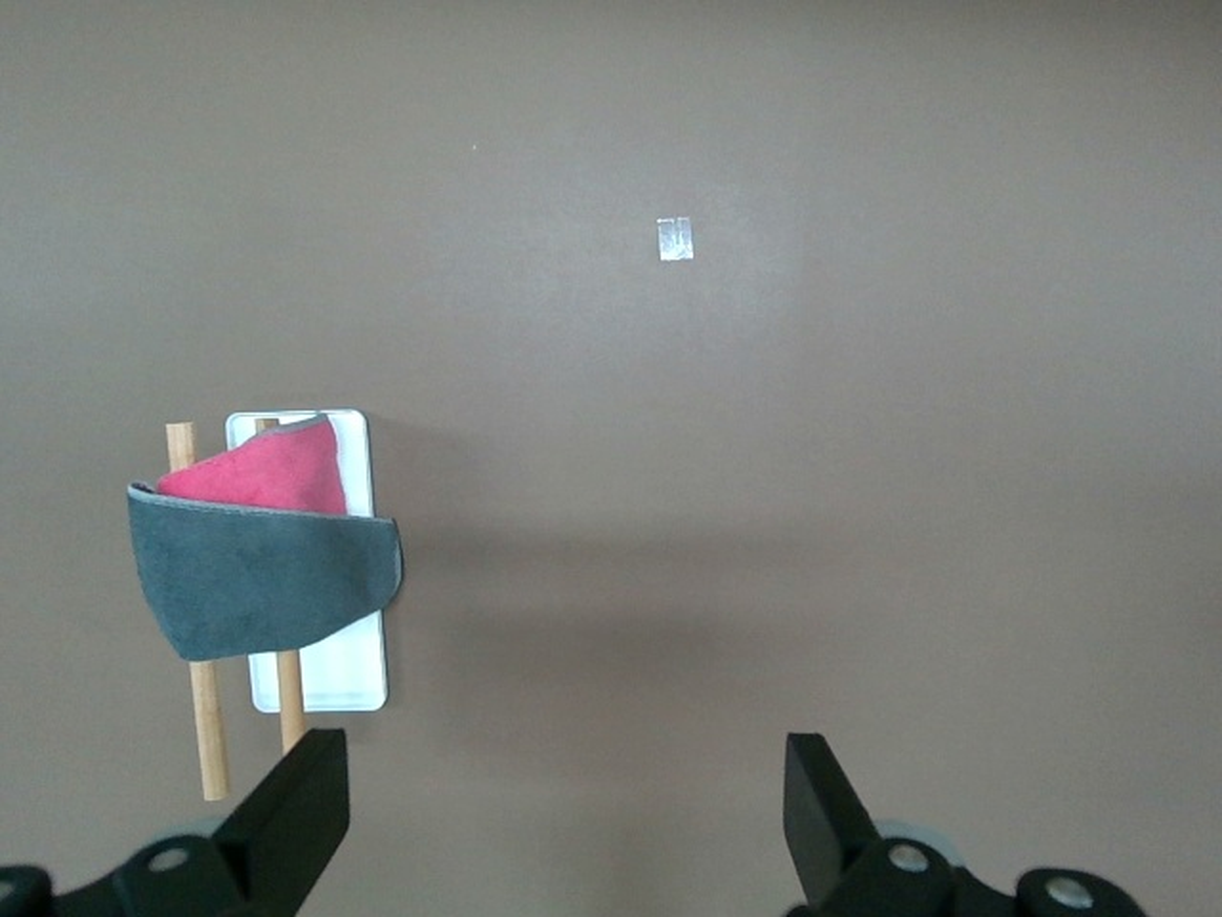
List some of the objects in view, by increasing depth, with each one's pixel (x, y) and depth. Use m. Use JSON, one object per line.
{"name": "wooden stick", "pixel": [182, 449], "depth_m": 0.436}
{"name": "blue gray cloth", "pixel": [216, 579], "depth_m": 0.444}
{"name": "pink cloth", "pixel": [291, 467], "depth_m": 0.472}
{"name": "wooden stick", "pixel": [289, 665], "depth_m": 0.483}
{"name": "silver square sticker", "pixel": [673, 234], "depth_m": 0.544}
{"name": "white plastic tray", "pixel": [344, 671], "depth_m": 0.582}

